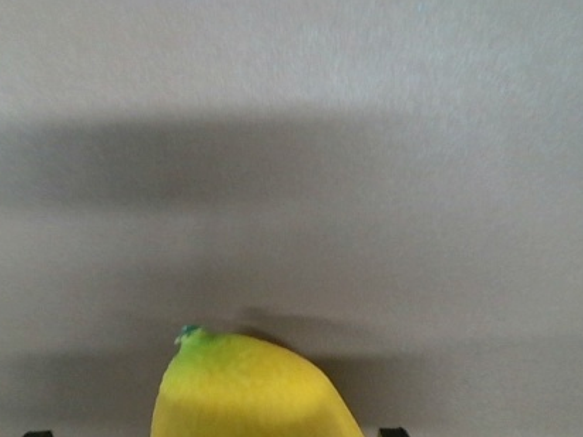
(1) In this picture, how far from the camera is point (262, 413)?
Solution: about 15.3 cm
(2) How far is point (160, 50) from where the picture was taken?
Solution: about 16.7 cm
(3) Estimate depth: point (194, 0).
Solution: about 16.4 cm
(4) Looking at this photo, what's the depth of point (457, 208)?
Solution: about 17.5 cm
